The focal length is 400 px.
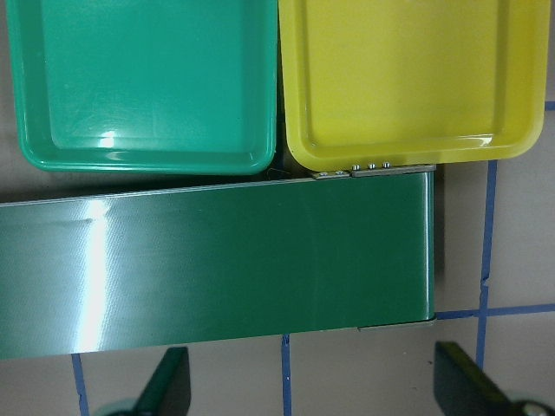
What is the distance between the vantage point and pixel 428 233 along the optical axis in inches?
15.13

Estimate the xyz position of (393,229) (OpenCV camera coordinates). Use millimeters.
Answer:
(105, 23, 381)

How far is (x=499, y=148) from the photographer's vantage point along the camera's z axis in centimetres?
41.2

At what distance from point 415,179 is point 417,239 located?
0.06 m

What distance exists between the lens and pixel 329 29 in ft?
1.33

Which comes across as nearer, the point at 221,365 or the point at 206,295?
the point at 206,295

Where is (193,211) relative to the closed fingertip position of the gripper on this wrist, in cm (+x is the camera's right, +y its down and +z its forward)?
(-9.3, -5.4, 21.0)

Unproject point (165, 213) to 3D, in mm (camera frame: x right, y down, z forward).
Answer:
(-108, 7, 369)

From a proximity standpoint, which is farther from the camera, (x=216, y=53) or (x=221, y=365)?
(x=221, y=365)

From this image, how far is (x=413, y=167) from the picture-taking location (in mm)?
371

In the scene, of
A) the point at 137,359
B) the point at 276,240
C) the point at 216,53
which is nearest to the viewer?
the point at 276,240

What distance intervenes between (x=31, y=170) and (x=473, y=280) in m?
0.51

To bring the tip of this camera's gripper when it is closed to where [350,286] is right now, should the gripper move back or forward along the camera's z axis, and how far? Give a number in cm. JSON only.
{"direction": "forward", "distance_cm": 22.9}

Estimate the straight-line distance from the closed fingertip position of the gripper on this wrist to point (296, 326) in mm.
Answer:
240

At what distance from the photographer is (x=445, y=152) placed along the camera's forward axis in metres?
0.41

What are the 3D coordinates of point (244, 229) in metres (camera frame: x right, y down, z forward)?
(-0.036, 0.022, 0.375)

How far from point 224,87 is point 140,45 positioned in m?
0.09

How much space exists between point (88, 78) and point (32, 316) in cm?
23.9

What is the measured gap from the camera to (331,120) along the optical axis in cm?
42.4

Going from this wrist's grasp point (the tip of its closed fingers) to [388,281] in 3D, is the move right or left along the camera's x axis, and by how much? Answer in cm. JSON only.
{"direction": "right", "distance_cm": 9.1}

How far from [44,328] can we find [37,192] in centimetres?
14.2

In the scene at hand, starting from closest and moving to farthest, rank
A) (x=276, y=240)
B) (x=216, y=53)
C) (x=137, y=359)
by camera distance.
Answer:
(x=276, y=240) < (x=216, y=53) < (x=137, y=359)

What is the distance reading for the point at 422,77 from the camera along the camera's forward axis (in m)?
0.42

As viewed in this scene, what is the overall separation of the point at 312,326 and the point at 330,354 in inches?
4.24

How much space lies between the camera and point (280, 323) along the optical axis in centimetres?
39.1

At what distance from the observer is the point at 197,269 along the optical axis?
380 millimetres

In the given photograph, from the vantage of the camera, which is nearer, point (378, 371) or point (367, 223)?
point (367, 223)
